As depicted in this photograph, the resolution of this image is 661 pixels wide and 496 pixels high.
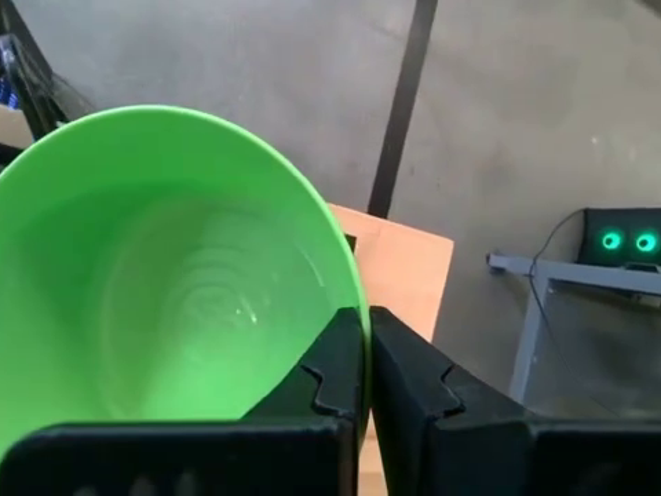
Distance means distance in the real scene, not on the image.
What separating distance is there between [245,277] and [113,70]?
0.835 metres

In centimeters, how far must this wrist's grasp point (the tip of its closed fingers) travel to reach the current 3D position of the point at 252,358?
5.0

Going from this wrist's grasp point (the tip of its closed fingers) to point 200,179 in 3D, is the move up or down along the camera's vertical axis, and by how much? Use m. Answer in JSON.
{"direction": "up", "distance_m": 0.038}

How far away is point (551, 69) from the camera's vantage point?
1193mm

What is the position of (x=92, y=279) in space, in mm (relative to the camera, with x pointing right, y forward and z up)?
(-76, 140, -10)

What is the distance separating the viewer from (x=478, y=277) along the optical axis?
109.2 centimetres

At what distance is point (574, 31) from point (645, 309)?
30.29 inches

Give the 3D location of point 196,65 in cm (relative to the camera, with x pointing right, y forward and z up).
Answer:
(-26.2, 86.2, 35.6)

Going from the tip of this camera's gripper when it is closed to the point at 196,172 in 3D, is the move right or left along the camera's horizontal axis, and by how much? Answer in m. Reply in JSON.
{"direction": "left", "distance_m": 0.047}

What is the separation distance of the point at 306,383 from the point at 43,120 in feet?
0.936

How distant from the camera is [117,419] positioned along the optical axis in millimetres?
138

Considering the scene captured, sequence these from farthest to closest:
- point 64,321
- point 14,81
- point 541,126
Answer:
point 541,126 → point 14,81 → point 64,321

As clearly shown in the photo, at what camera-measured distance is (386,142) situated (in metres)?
0.997

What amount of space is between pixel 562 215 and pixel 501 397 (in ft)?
4.255

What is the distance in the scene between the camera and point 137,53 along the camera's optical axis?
822mm

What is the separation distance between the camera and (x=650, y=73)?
4.438 ft

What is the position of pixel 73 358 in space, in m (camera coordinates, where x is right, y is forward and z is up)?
(-0.080, 0.137, -0.035)

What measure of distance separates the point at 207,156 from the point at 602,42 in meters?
1.516

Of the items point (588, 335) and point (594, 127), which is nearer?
point (588, 335)

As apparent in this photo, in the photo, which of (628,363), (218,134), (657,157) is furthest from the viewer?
(657,157)

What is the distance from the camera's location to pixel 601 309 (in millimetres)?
972

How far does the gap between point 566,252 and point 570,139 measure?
30.9 centimetres

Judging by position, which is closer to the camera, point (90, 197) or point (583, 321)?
point (90, 197)

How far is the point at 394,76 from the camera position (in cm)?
102.1

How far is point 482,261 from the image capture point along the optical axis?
109.8 centimetres

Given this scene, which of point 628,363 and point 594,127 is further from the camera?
point 594,127

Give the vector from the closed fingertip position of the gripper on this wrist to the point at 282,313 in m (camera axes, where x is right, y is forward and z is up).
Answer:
(-0.024, 0.029, -0.001)
